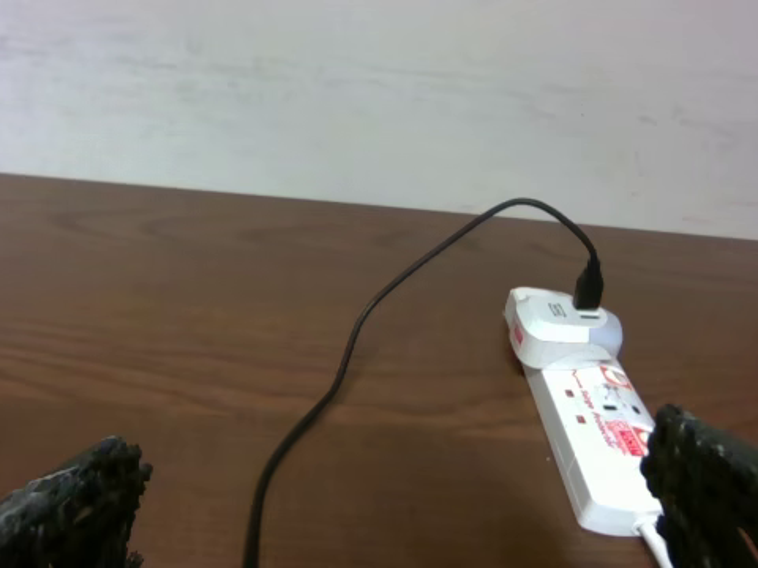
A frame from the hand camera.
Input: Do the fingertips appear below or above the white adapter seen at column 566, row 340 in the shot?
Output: below
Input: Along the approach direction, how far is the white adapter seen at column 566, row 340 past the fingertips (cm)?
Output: 21.6 centimeters
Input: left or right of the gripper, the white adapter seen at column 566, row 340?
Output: right
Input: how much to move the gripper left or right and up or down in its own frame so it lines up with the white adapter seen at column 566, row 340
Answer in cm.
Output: 12.3 centimeters right, 10.2 centimeters down
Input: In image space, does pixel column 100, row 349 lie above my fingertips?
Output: yes
